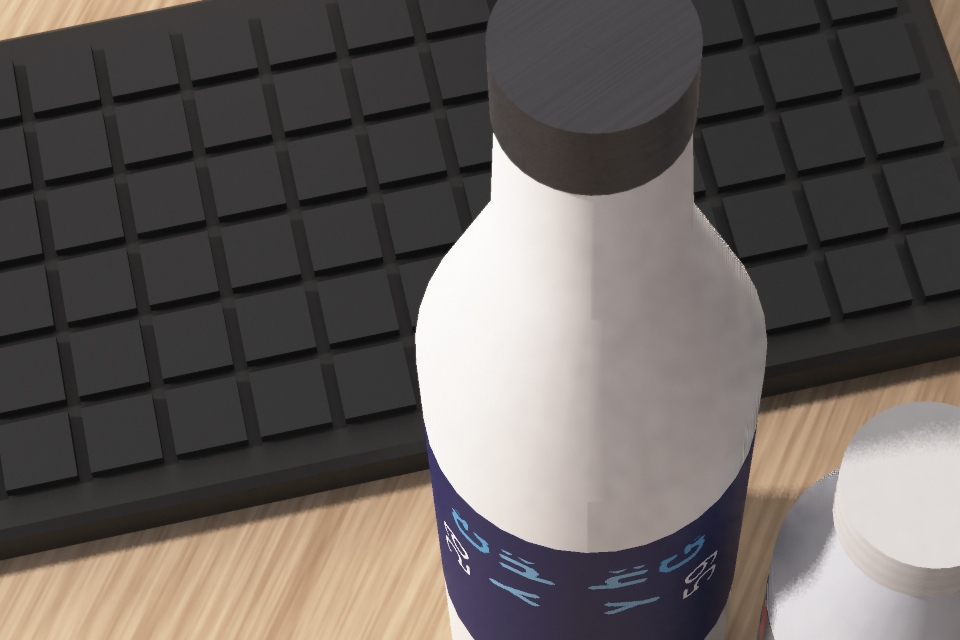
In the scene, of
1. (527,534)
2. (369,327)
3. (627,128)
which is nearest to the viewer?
(627,128)

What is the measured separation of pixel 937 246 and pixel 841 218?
0.02 meters

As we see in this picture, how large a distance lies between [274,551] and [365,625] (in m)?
0.03

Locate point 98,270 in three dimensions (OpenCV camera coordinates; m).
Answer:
(-0.087, -0.011, 0.580)

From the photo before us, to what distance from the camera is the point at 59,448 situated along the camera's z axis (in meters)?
0.56

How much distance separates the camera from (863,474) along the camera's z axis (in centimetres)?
42.0

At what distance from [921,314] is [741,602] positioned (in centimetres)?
7.7

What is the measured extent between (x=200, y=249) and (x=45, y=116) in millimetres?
55

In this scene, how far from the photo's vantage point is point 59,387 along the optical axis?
0.57m

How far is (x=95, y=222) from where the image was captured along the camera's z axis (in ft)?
1.92

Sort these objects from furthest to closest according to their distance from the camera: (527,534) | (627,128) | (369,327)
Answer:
(369,327) → (527,534) → (627,128)

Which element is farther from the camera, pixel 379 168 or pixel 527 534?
pixel 379 168

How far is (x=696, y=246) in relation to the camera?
39.8 centimetres

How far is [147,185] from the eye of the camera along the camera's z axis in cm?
58.9

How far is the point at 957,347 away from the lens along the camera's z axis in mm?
575

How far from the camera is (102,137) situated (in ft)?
1.95

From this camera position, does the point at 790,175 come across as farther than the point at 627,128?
Yes

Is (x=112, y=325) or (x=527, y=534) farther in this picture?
(x=112, y=325)

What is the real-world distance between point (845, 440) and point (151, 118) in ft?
0.58

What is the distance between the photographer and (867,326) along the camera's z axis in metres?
0.57

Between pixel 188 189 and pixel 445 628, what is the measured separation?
119 millimetres

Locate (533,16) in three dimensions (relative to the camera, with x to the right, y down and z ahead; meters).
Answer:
(0.007, -0.042, 0.352)

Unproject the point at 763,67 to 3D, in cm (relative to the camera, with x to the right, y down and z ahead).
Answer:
(6.7, -6.0, 60.1)
